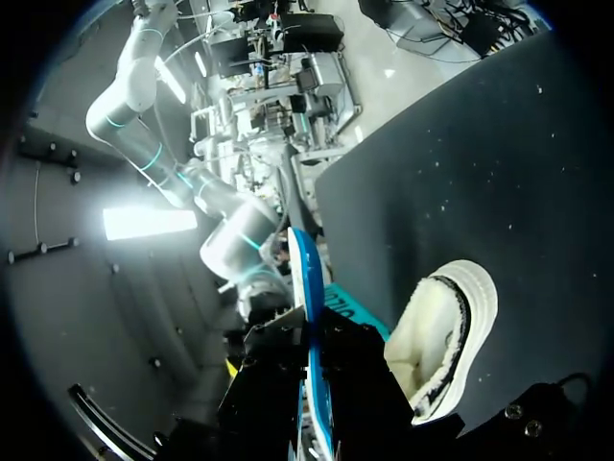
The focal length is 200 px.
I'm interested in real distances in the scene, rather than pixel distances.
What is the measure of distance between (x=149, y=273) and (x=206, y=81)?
16.212 ft

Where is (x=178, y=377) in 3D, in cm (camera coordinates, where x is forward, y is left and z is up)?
(227.6, 232.2, -245.3)

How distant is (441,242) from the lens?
0.177m

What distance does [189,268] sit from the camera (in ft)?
12.164

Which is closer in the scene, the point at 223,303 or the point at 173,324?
the point at 173,324

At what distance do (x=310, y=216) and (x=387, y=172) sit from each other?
1046 mm

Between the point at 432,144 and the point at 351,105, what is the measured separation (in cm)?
169.3

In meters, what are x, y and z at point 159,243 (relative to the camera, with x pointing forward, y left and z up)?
(2.771, 2.645, -0.125)

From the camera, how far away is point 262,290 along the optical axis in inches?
13.04

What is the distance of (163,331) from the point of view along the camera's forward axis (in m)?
2.367

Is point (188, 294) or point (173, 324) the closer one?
point (173, 324)

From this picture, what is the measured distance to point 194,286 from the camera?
3.768m

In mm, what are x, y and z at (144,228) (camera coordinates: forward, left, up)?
(1665, 1861, 90)

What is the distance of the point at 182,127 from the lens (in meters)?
3.518

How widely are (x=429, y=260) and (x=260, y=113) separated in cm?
365.8

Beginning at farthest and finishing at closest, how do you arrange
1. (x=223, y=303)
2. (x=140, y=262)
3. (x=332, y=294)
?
(x=223, y=303)
(x=140, y=262)
(x=332, y=294)

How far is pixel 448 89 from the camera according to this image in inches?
4.16

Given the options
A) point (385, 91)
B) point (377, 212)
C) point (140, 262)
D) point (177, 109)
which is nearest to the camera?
point (377, 212)

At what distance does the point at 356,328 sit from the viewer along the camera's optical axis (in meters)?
0.088

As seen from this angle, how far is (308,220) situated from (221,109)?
1.235m

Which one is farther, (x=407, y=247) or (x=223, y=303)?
(x=223, y=303)

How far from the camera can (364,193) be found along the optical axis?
1.095ft

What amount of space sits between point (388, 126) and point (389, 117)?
124.8cm
